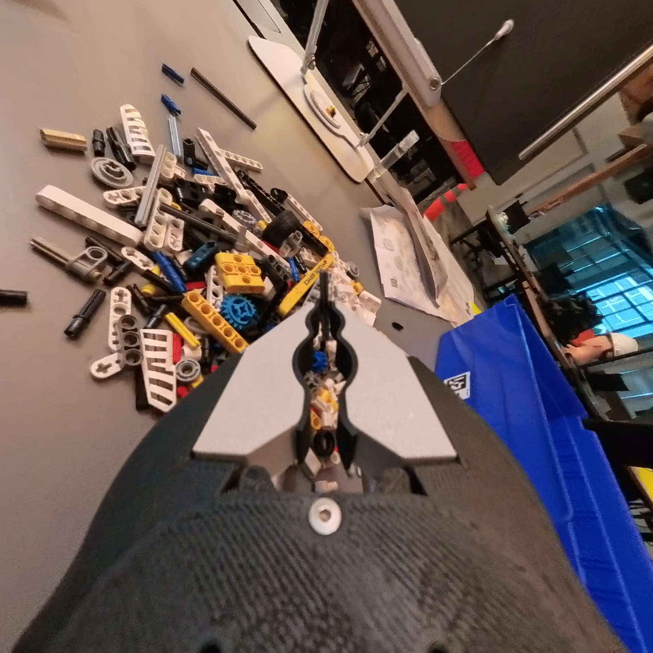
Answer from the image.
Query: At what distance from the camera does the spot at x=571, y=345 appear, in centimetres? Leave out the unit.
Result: 222.8
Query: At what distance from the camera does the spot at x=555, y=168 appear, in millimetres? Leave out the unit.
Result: 4959
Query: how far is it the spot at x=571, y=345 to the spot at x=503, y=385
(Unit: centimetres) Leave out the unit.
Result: 271.6
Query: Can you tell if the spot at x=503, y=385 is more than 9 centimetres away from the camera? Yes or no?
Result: Yes
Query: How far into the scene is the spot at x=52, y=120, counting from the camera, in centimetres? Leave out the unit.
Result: 14.1
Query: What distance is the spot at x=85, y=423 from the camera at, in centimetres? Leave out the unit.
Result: 10.4
